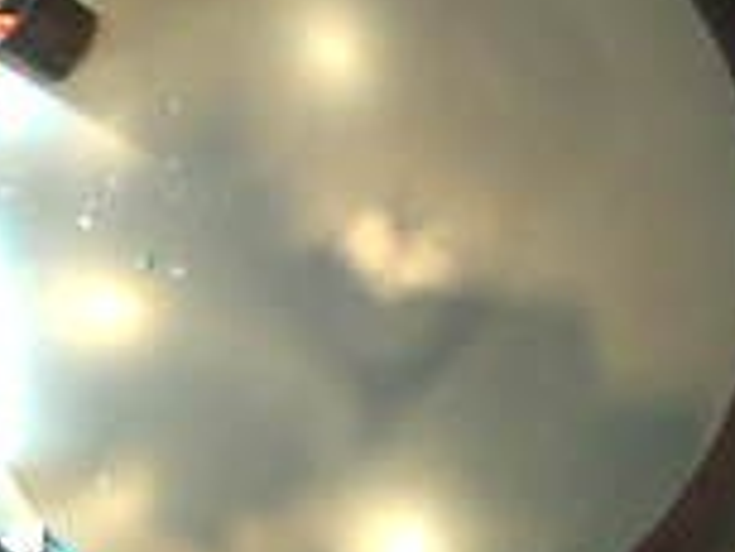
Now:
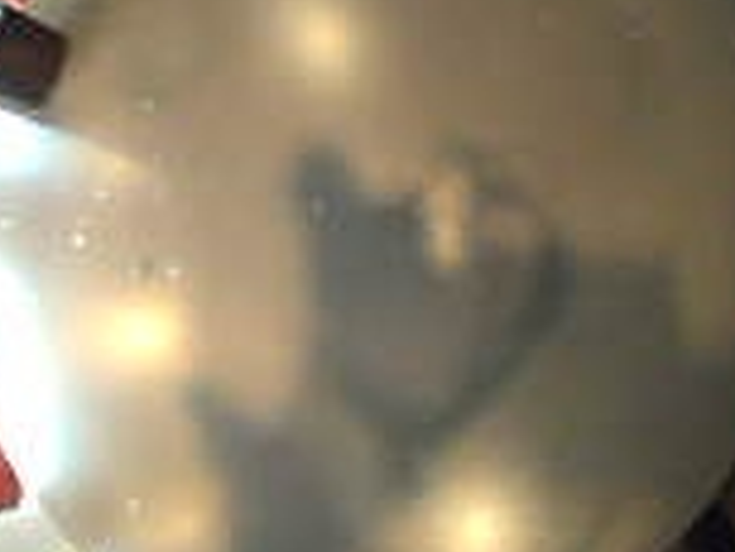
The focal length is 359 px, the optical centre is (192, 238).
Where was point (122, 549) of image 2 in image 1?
[79, 520]
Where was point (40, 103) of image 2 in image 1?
[62, 78]
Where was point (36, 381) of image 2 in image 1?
[12, 343]
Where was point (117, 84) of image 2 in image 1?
[142, 73]
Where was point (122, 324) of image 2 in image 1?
[106, 302]
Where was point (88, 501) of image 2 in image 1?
[50, 470]
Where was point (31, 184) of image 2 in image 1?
[35, 154]
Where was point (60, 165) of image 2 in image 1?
[66, 140]
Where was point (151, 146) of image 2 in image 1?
[159, 142]
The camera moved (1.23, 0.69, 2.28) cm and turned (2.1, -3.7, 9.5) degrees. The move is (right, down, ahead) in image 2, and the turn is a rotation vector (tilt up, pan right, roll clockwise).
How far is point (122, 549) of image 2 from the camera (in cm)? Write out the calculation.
Match in image 1: (79, 520)
Lens distortion: too large to triangulate
Estimated depth ≈ 23.7 cm
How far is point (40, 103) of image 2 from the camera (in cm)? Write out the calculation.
Match in image 1: (62, 78)
Lens distortion: too large to triangulate
Estimated depth ≈ 39.4 cm
